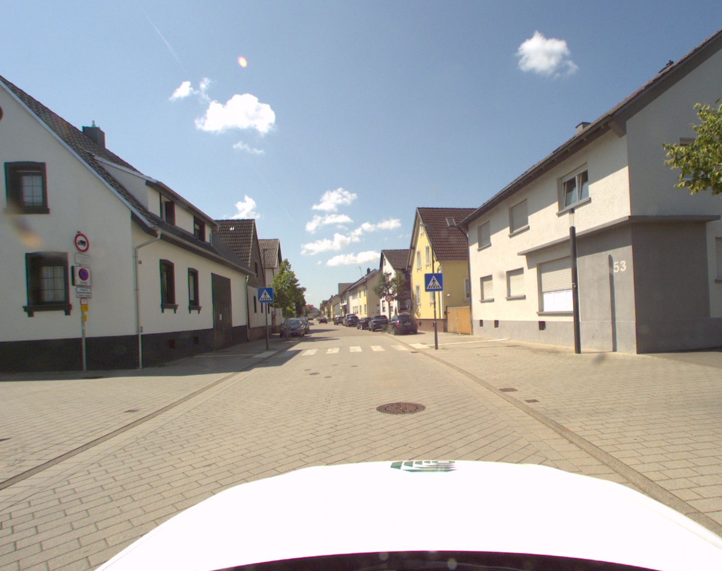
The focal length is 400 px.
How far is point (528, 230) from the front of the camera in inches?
636

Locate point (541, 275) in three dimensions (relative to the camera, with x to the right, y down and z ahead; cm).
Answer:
(750, -42, 1541)

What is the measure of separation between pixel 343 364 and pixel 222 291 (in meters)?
13.2

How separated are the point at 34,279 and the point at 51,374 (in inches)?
121

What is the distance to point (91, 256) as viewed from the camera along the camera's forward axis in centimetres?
1408

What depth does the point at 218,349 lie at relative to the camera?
22.1 m

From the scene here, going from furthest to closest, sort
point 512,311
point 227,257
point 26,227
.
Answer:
1. point 227,257
2. point 512,311
3. point 26,227

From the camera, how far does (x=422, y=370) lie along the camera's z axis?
10.2m

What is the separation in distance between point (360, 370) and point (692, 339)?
31.5ft

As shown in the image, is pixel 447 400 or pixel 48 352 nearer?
pixel 447 400

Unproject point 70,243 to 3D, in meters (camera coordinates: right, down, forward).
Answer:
(-8.98, -1.25, 14.14)

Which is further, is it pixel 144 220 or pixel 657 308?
pixel 144 220

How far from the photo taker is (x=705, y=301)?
33.5ft

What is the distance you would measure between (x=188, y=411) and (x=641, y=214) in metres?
12.1

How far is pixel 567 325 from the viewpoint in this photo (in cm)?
1342

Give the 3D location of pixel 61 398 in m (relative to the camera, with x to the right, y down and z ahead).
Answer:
(-6.09, 2.35, 9.08)

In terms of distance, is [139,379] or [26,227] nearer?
[139,379]

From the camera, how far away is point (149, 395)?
9085 millimetres

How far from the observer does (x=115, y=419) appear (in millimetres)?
7049

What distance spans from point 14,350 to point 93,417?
9093 millimetres

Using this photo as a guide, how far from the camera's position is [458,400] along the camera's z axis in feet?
21.4

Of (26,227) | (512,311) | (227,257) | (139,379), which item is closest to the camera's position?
(139,379)

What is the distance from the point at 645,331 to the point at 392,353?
28.1 feet
